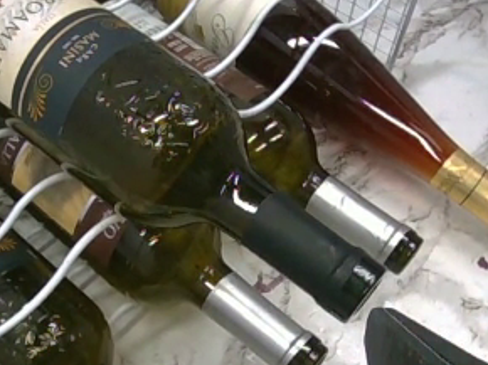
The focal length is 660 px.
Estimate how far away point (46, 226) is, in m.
0.395
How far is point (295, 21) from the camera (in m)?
0.446
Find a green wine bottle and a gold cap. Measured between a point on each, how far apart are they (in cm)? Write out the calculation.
Green wine bottle: at (145, 130), depth ≈ 27.8 cm
Gold cap: at (470, 185), depth ≈ 41.8 cm
Gap across the image ≈ 19.5 cm
Depth gap = 41.8 − 27.8 = 14.0 cm
Total distance = √(gap across the image² + depth gap²) = √(19.5² + 14.0²) = 24.0 cm
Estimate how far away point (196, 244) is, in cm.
36.8
